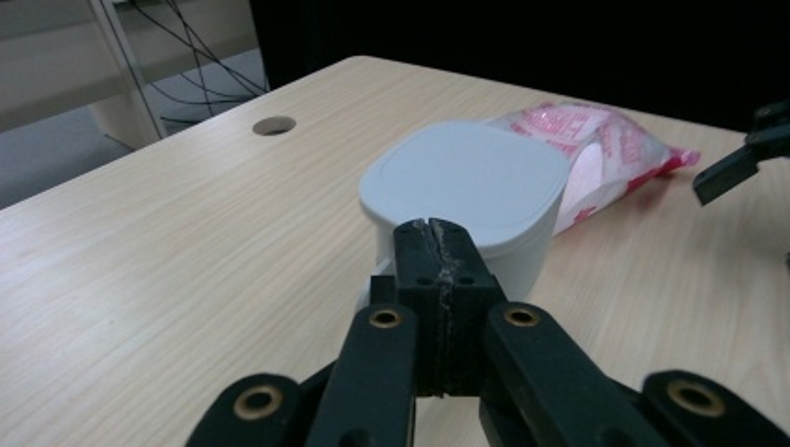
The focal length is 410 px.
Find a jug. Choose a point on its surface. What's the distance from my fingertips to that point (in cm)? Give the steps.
Where the fingertips would meet: pixel (429, 250), depth ≈ 11.4 cm
Jug: pixel (466, 176), depth ≈ 16.7 cm
Ahead = object depth - fingertip depth = 16.7 - 11.4 = 5.3 cm
Right of the fingertips ≈ 2.0 cm
Down from the fingertips ≈ -2.7 cm
Distance = √(ahead² + right² + down²) = √(5.3² + 2.0² + (-2.7)²) = 6.3 cm
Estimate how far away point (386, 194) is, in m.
0.159
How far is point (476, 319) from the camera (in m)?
0.081
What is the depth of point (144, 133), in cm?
163.0
